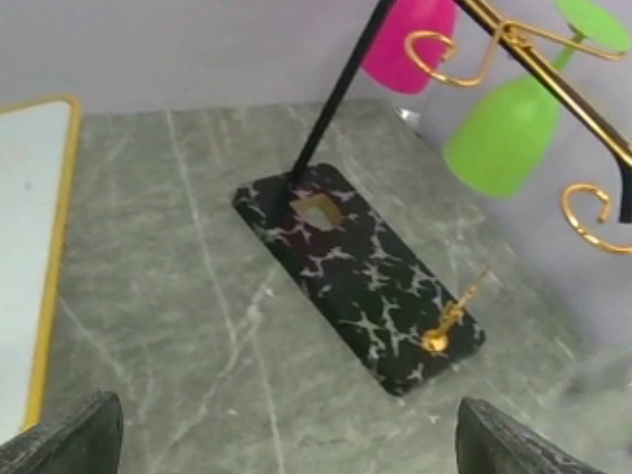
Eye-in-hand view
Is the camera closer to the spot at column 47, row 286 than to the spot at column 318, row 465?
Yes.
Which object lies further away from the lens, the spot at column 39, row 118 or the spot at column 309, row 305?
spot at column 309, row 305
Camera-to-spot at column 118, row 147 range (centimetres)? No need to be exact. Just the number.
75
